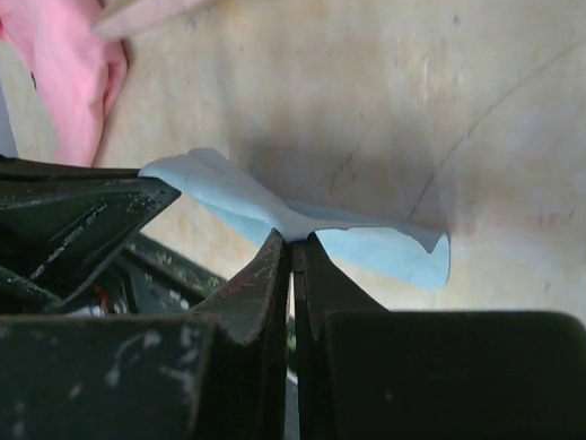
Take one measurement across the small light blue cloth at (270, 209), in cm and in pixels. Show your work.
True span ≈ 14.8 cm
Edge pixels: (147, 165), (448, 275)
Span in the image = √((448 - 147)² + (275 - 165)²) = 320 px
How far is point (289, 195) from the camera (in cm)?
23.1
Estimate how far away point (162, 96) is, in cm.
30.1
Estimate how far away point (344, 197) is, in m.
0.204
